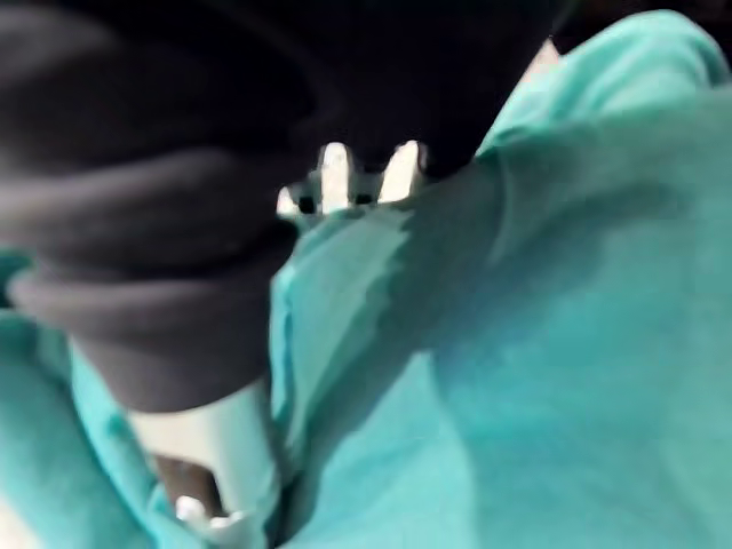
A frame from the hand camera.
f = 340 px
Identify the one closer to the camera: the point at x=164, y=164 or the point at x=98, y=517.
the point at x=164, y=164

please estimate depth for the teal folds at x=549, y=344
0.097 m

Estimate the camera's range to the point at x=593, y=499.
0.081 m

